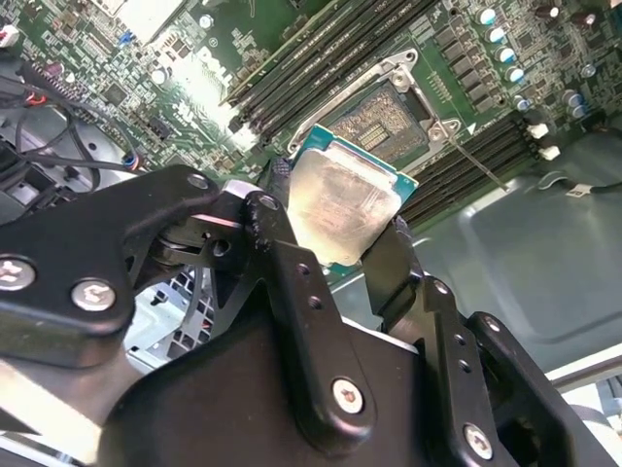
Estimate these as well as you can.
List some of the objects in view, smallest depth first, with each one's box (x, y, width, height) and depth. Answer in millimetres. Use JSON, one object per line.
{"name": "black cable", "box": [590, 182, 32, 12], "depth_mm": 222}
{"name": "black RAM slot", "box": [250, 0, 157, 123], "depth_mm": 223}
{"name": "black RAM slot", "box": [238, 0, 148, 116], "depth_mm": 234}
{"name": "green computer motherboard", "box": [0, 0, 622, 180], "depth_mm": 243}
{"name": "black RAM slot", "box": [259, 0, 176, 139], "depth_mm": 244}
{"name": "black cable", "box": [0, 75, 139, 85], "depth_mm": 248}
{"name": "metal CPU socket", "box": [328, 83, 101, 79], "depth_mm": 256}
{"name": "black cable", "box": [66, 113, 35, 80], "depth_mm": 264}
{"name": "black cable", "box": [182, 267, 22, 59], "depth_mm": 269}
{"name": "black RAM slot", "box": [400, 113, 136, 115], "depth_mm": 282}

